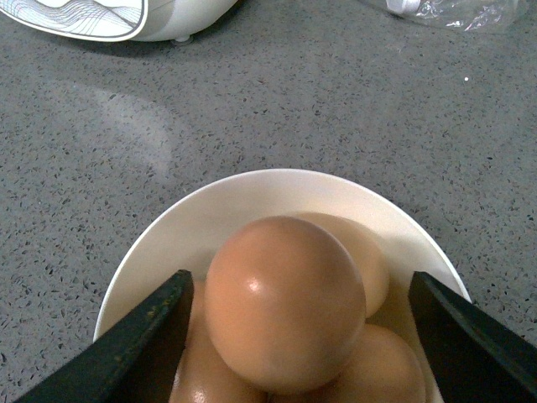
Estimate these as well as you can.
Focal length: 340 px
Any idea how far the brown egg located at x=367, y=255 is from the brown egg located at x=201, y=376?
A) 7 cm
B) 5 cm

A

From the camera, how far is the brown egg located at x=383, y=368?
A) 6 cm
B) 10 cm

B

